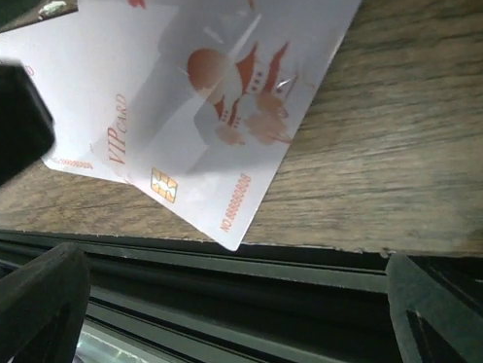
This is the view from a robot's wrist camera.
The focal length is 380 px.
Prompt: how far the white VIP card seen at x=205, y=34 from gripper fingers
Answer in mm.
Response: About 58 mm from the white VIP card seen at x=205, y=34.

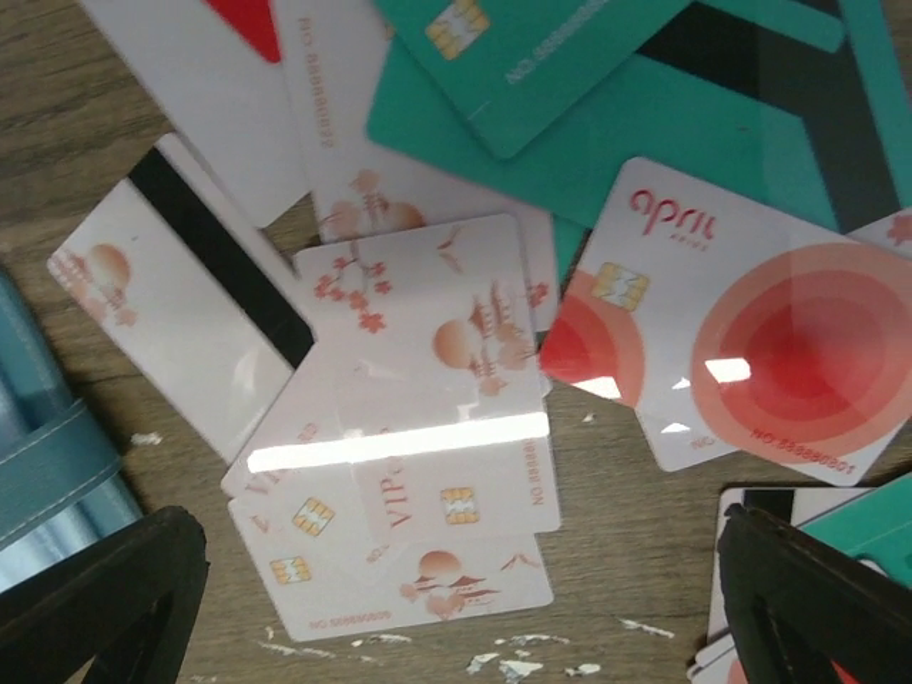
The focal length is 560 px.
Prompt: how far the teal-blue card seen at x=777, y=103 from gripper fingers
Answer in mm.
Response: About 108 mm from the teal-blue card seen at x=777, y=103.

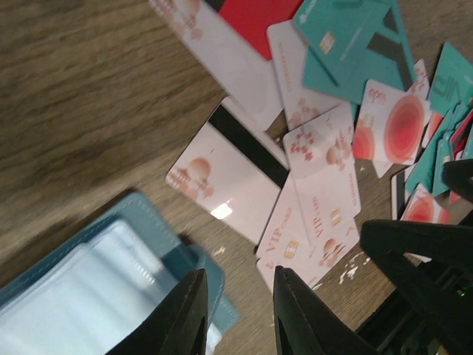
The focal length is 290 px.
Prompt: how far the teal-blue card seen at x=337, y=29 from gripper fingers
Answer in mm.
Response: About 160 mm from the teal-blue card seen at x=337, y=29.

